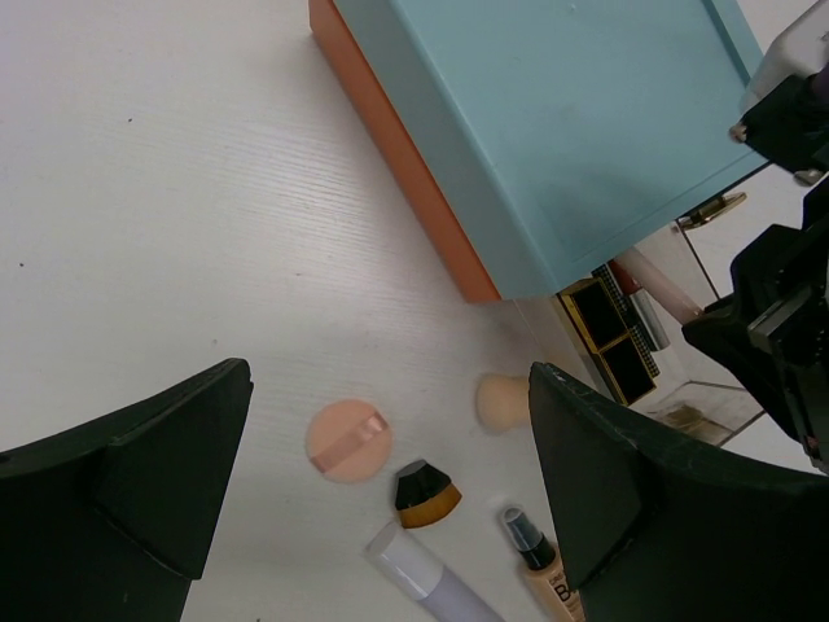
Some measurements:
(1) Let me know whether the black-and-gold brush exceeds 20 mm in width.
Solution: yes
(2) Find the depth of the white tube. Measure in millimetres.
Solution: 347 mm
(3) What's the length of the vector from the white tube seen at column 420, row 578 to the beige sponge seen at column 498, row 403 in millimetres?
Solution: 132 mm
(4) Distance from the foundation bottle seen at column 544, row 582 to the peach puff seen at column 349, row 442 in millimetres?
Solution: 169 mm
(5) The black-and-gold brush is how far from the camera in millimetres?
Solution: 353 mm
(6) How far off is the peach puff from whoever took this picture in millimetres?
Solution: 359 mm
